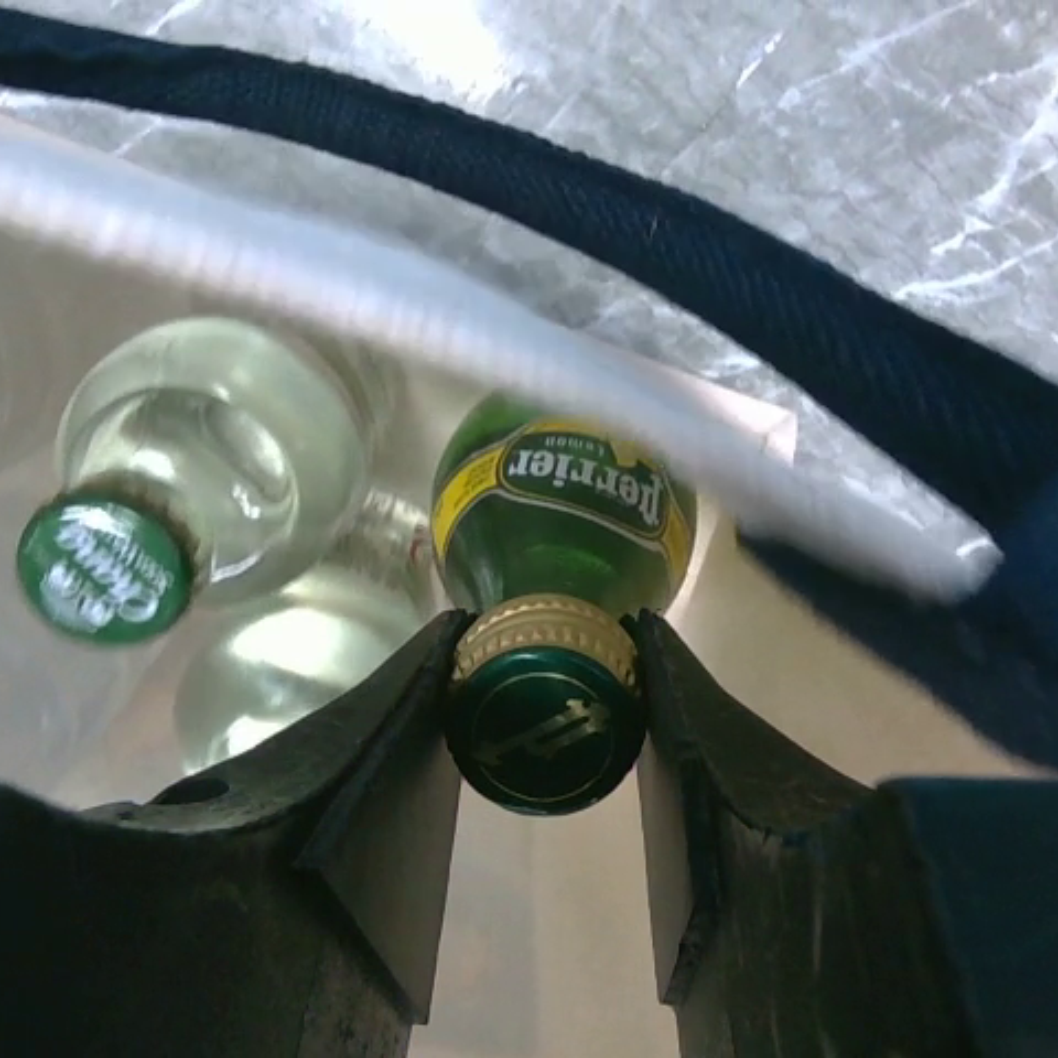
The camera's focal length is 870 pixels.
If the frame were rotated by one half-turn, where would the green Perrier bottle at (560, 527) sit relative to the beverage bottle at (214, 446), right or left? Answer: left
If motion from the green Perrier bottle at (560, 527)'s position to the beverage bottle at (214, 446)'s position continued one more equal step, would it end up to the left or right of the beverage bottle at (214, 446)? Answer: left
